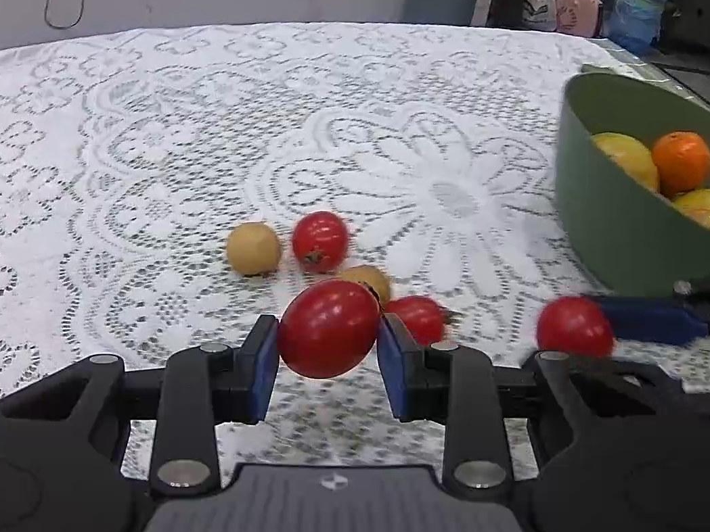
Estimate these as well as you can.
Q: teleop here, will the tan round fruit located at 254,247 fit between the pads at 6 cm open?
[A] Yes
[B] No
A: A
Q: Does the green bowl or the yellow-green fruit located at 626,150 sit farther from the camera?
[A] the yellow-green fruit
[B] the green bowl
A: A
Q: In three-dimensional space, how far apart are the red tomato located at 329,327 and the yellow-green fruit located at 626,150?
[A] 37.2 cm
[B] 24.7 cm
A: B
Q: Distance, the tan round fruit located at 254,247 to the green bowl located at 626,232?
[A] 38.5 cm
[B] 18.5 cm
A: B
